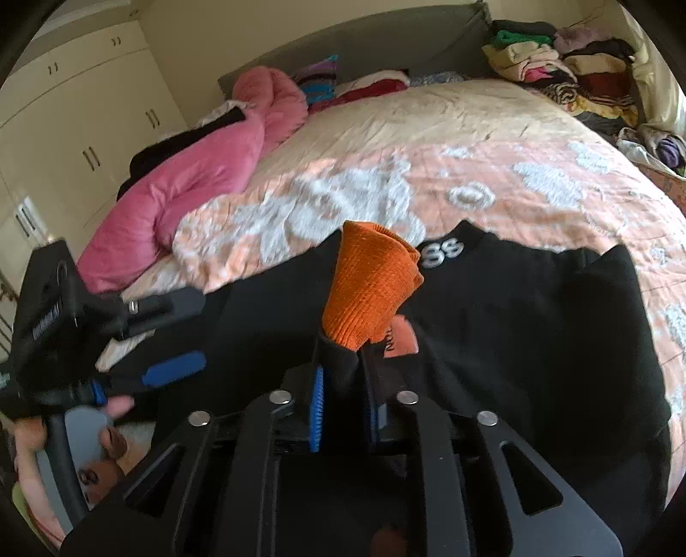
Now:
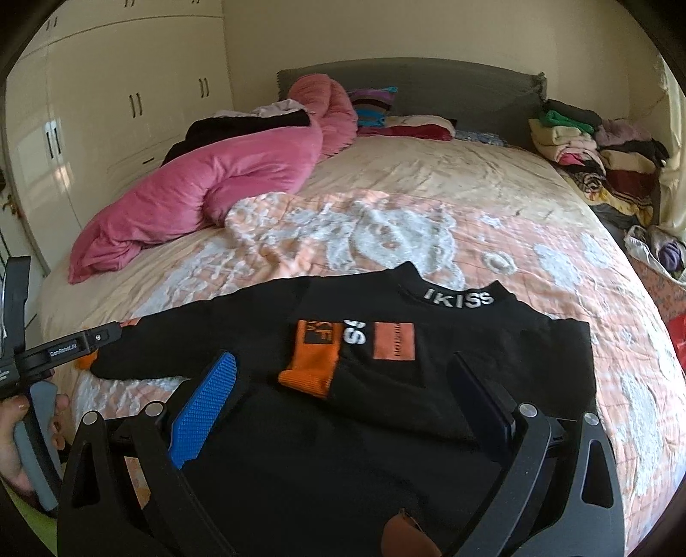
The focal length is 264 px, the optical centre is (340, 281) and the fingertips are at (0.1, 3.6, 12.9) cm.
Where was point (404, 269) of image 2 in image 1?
[331, 240]
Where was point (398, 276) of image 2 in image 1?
[327, 251]
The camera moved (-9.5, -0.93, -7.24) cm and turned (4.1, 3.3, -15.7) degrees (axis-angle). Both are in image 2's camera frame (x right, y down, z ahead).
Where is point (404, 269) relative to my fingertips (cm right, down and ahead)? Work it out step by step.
Same point in image 1: (331, 240)
Lens distortion: small
With the camera's turn undone = (331, 240) rotated by (-4.1, -3.3, 15.7) degrees = (325, 256)
Disparity in x = 325 - 404 = -79 px
Pixels from centre = 325 - 340 = -15 px
Depth = (focal length * move right - pixels from centre * move ahead) / disparity = (264 * (-9.5) - (-15) * (-7.24)) / (-79) = (-2508 - 108.6) / (-79) = -2616.6 / (-79) = 33.1 cm
Right of the camera: about 8.2 cm
Down from the camera: about -1.6 cm
From the fingertips = (right, down, depth) - fingertips = (8.2, -1.6, 33.1) - (0.1, 3.6, 12.9) = (8.1, -5.2, 20.2) cm
Between the fingers? no
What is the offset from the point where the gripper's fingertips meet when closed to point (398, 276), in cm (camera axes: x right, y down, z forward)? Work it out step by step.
Same point in image 1: (327, 251)
Lens distortion: small
With the camera's turn undone = (327, 251) rotated by (-4.1, -3.3, 15.7) degrees = (318, 265)
Disparity in x = 318 - 398 = -80 px
Pixels from centre = 318 - 340 = -22 px
Depth = (focal length * move right - pixels from centre * move ahead) / disparity = (264 * (-9.5) - (-22) * (-7.24)) / (-80) = (-2508 - 159.28) / (-80) = -2667.28 / (-80) = 33.3 cm
Right of the camera: about 7.5 cm
Down from the camera: about -0.6 cm
From the fingertips = (right, down, depth) - fingertips = (7.5, -0.6, 33.3) - (0.1, 3.6, 12.9) = (7.4, -4.2, 20.4) cm
Between the fingers? no
